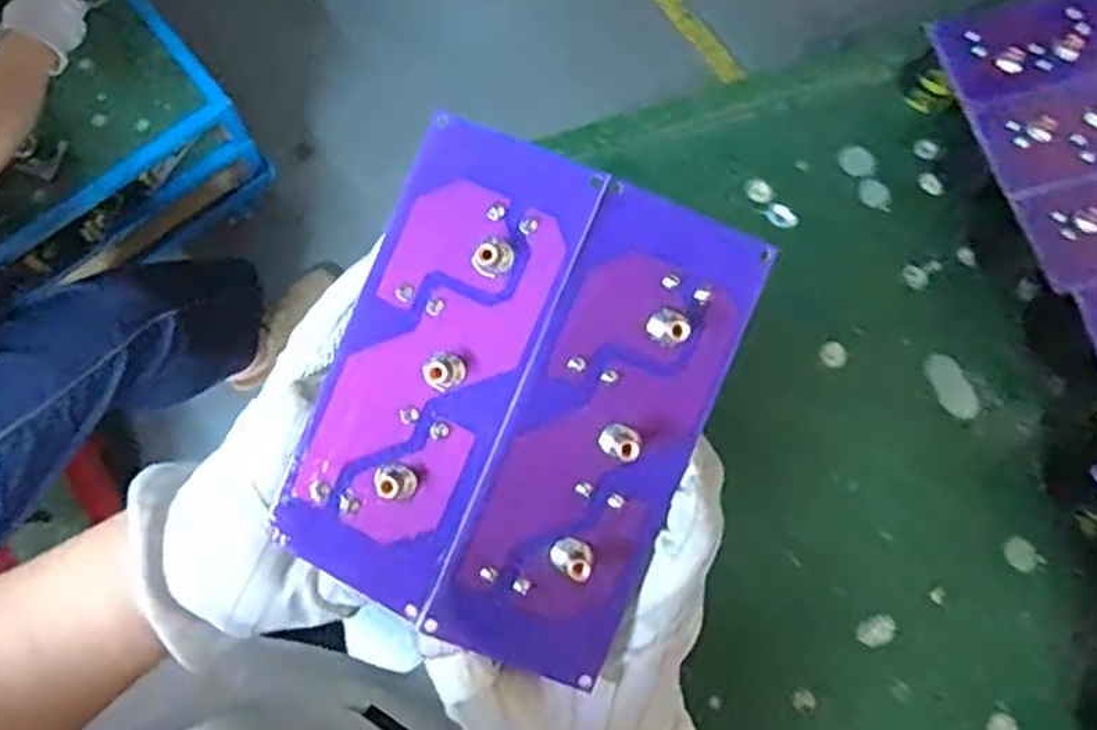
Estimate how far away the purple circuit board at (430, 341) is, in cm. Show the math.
Endpoints: (530, 144), (342, 584)
Physical span ≈ 13.8 cm
Span in pixels = √((530 − 342)² + (584 − 144)²) = 478 px
Focal length ≈ 850 px
Depth = focal length × physical span ÷ span in pixels = 850 × 13.8 ÷ 478 = 24.5 cm
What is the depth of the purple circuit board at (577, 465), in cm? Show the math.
Endpoints: (691, 210), (502, 665)
Physical span ≈ 13.9 cm
Span in pixels = √((691 − 502)² + (665 − 210)²) = 493 px
Depth = focal length × physical span ÷ span in pixels = 850 × 13.9 ÷ 493 = 24.0 cm
